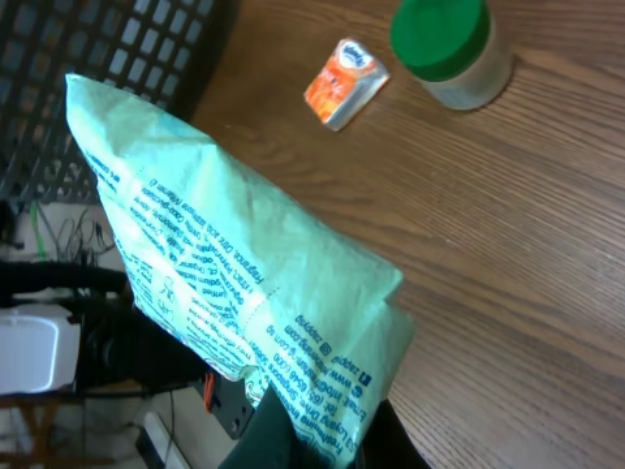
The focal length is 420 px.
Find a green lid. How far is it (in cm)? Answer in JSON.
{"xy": [439, 26], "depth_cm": 27.8}
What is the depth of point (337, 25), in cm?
44.8
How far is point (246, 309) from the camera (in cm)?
7.8
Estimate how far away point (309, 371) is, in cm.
7.1
